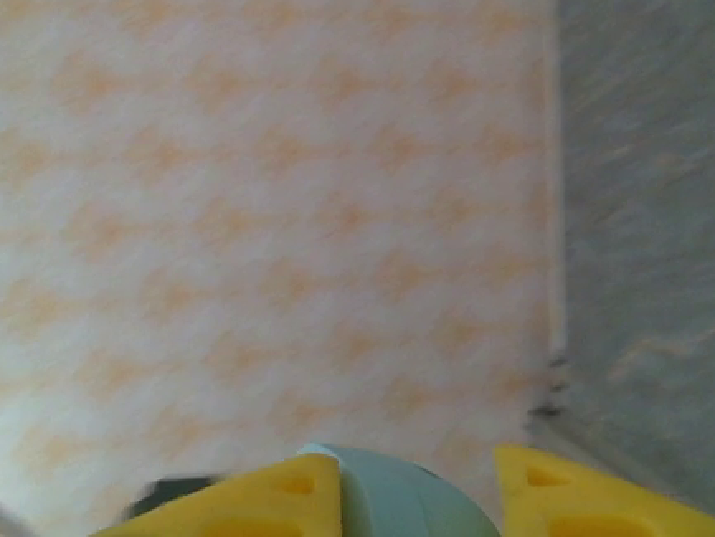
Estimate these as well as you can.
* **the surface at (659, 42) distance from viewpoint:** 47.7 cm
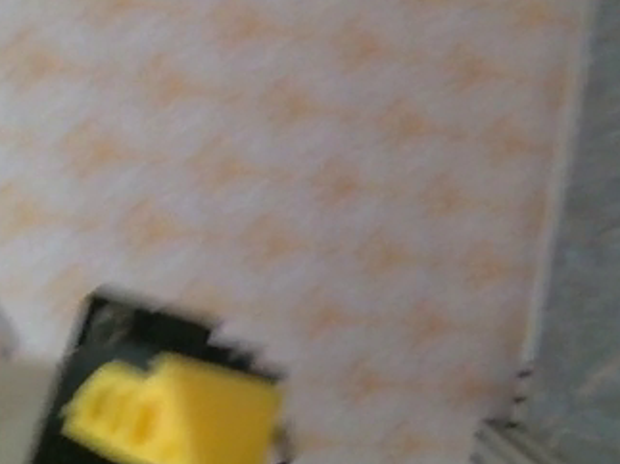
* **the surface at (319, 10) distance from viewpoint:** 76.5 cm
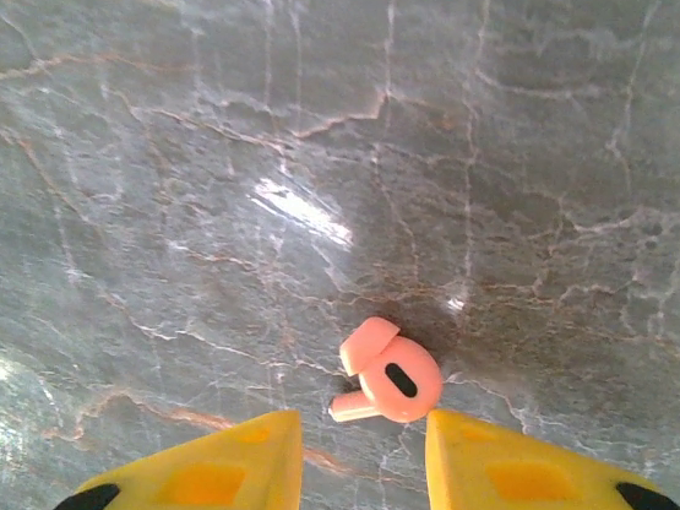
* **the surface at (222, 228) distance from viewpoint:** 10.6 cm
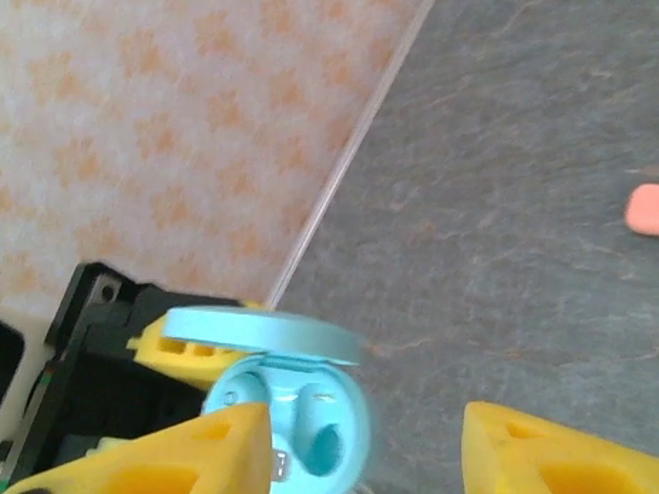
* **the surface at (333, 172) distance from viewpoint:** 79.7 cm
